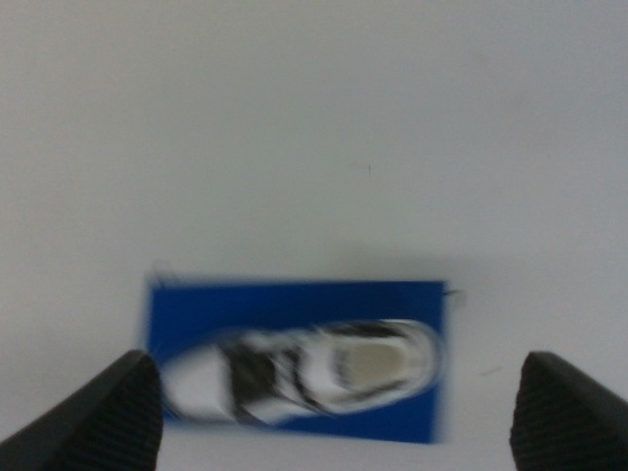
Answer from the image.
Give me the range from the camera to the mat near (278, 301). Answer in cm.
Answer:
36.6
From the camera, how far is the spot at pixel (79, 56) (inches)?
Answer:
16.9
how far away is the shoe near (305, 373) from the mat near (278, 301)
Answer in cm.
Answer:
6.1
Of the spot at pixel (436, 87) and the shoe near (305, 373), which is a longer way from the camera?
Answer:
spot at pixel (436, 87)
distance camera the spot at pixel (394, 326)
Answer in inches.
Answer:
13.1
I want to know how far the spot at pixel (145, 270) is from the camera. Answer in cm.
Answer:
39.5
